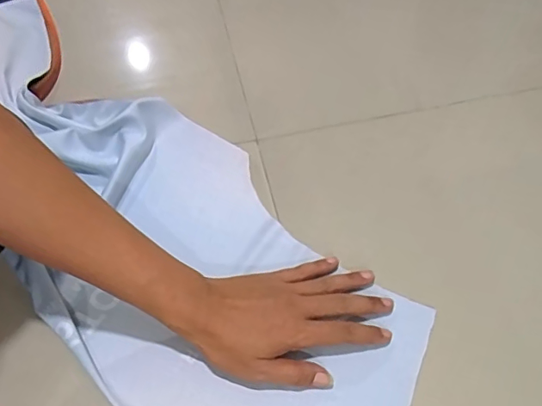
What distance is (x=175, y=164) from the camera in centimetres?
58.6

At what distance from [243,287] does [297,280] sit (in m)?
0.056

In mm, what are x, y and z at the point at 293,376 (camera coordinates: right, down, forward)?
(20, 152, 441)

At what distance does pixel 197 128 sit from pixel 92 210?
0.241m

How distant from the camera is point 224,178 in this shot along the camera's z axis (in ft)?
1.896

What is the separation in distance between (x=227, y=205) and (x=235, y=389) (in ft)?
0.648

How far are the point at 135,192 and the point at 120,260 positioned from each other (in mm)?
184

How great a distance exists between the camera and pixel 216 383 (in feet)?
1.513

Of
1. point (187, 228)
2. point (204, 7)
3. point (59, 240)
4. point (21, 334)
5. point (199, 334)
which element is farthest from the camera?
point (204, 7)

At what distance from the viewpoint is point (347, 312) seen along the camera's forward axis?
1.533ft

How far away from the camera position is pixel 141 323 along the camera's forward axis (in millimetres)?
487

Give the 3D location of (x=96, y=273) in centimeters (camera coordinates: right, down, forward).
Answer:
(-13.5, 5.5, 39.2)

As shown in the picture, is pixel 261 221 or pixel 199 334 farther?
pixel 261 221

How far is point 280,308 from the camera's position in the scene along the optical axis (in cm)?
45.8

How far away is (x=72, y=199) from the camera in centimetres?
37.8

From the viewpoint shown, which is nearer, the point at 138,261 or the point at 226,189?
the point at 138,261

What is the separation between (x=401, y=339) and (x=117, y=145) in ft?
1.176

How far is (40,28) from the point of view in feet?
2.160

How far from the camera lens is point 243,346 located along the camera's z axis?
43.4 centimetres

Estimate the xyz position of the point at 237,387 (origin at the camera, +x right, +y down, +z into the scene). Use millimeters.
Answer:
(-31, 170, 459)

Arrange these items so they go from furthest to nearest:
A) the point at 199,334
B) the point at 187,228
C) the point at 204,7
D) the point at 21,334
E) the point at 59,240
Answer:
the point at 204,7
the point at 187,228
the point at 21,334
the point at 199,334
the point at 59,240

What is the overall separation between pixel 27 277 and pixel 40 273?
1.6 centimetres

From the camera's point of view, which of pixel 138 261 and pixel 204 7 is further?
pixel 204 7
